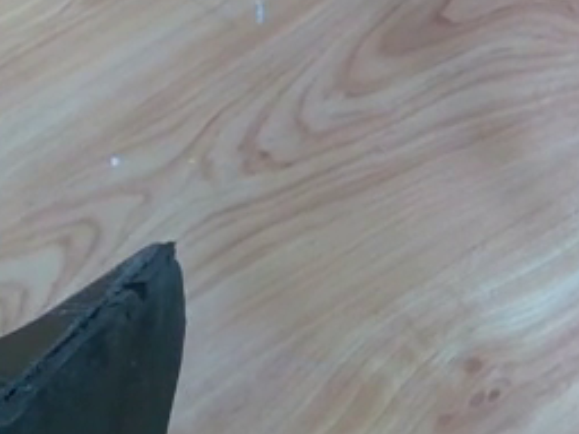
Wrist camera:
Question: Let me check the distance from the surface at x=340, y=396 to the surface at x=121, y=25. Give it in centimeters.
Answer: 13.3 cm

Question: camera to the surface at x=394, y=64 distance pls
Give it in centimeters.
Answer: 30.4 cm

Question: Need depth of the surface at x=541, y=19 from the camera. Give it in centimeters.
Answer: 30.2 cm

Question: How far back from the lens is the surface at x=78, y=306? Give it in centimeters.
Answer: 12.0 cm

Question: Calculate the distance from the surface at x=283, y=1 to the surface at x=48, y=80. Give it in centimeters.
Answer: 7.6 cm

